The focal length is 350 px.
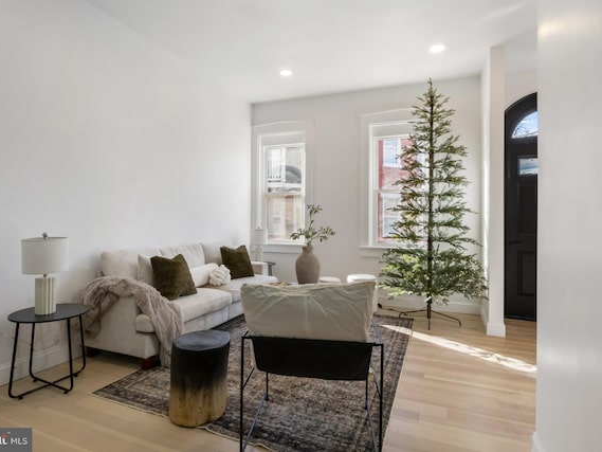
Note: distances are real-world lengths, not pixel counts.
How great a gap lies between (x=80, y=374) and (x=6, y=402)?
49 centimetres

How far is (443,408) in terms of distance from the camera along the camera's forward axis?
227 cm

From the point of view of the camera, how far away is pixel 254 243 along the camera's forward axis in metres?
5.42

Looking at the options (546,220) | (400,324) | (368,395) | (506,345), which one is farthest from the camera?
(400,324)

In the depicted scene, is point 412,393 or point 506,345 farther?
point 506,345

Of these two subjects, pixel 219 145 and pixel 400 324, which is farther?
pixel 219 145

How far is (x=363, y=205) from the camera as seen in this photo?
509 cm

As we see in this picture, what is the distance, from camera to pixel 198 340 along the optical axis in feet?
7.17

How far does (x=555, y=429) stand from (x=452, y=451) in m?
0.56

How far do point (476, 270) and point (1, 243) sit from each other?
14.6 feet

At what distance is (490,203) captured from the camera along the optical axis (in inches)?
150

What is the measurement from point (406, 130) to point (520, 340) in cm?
297

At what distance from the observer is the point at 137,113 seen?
361 cm

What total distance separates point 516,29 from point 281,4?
233cm

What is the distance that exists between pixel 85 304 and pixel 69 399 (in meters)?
0.79

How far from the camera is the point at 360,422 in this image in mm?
2074

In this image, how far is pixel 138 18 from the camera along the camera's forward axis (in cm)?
327

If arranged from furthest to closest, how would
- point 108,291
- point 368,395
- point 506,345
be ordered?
point 506,345 > point 108,291 > point 368,395

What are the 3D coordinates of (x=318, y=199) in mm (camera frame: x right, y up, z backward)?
(279, 410, -5355)

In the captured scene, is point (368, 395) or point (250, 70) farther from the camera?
point (250, 70)

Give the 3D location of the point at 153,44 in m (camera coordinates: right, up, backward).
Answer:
(-1.61, 1.98, -3.77)

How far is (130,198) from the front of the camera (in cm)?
356

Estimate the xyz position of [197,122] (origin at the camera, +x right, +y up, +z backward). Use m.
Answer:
(-1.37, 1.37, -4.53)
